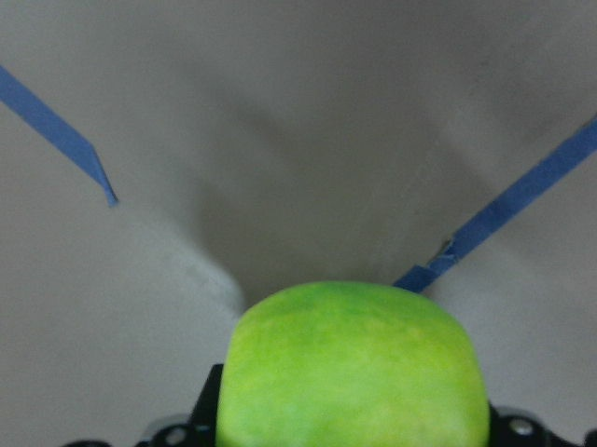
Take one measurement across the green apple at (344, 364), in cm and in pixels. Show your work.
Actual span ≈ 7.1 cm
Edges: (225, 364), (478, 364)
Apparent span = 478 - 225 = 253 px
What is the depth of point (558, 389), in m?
0.18
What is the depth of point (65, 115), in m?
0.15
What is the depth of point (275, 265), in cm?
16.2
